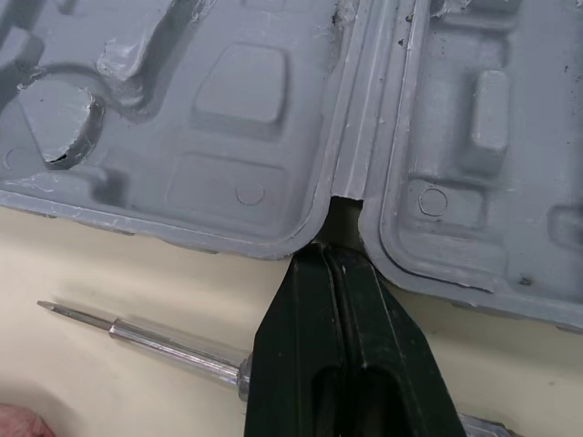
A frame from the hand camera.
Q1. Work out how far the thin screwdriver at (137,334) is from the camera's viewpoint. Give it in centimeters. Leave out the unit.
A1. 10.3

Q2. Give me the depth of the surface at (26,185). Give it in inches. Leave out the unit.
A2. 4.1

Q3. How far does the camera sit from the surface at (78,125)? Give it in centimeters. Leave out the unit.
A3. 11.1

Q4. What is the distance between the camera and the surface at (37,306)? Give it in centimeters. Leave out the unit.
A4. 10.9

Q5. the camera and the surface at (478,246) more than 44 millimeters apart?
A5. yes

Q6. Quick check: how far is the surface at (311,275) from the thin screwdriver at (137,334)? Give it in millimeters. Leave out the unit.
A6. 60

